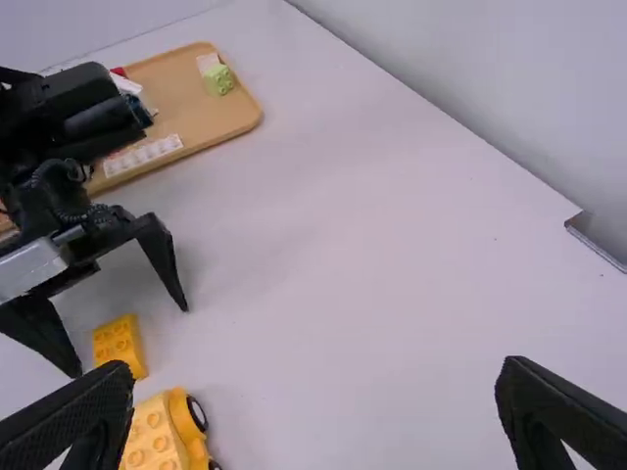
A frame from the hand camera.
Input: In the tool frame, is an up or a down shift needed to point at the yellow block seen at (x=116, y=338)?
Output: down
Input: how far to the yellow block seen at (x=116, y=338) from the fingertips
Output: 10.9 inches
